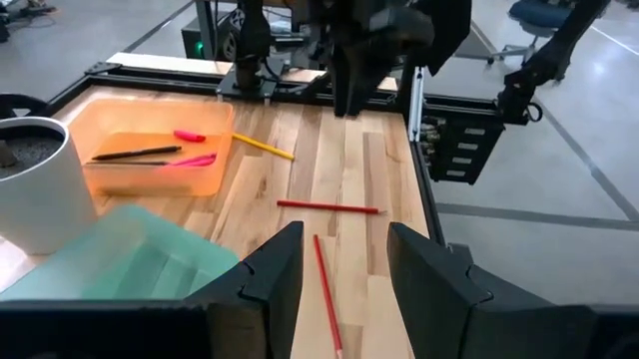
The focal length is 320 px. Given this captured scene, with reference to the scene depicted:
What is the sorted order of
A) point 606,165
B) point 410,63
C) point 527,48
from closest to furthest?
point 410,63 → point 606,165 → point 527,48

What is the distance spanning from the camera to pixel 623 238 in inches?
63.56

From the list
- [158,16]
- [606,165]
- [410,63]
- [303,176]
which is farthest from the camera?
[158,16]

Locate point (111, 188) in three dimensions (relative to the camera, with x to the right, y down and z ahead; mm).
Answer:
(-323, 10, 493)

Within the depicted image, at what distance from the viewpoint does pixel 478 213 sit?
1.67 metres

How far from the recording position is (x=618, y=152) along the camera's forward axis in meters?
2.20

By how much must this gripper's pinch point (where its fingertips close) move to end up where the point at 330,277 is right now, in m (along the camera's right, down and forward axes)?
(0.002, 0.105, 0.311)

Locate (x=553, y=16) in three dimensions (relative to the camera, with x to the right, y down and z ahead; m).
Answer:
(2.024, -1.447, 2.787)

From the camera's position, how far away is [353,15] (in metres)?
0.31

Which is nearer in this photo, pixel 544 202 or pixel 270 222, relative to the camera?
pixel 270 222

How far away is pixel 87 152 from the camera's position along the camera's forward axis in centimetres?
56.3

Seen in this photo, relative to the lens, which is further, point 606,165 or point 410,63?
point 606,165

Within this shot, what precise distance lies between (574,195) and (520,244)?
60.9 cm

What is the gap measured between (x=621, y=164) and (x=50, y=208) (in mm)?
2858

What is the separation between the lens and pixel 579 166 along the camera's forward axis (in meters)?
2.05

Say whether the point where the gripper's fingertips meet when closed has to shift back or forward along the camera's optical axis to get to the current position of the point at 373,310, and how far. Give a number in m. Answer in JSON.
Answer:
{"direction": "forward", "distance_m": 0.282}

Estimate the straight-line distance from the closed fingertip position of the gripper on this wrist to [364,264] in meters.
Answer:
0.34

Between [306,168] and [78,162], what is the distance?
329mm

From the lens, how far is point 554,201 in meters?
1.78

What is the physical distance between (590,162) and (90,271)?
2.67m

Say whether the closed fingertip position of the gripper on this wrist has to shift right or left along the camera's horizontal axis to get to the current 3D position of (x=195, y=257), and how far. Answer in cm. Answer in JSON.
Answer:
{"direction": "left", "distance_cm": 17.5}

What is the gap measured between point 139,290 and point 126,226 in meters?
0.08

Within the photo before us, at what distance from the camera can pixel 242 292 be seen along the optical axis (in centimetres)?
6.2

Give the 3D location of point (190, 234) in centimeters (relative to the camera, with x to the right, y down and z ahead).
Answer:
(-15.8, 6.3, 38.8)

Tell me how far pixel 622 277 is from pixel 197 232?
6.080ft

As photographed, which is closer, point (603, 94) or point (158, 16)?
point (603, 94)

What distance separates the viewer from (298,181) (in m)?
0.55
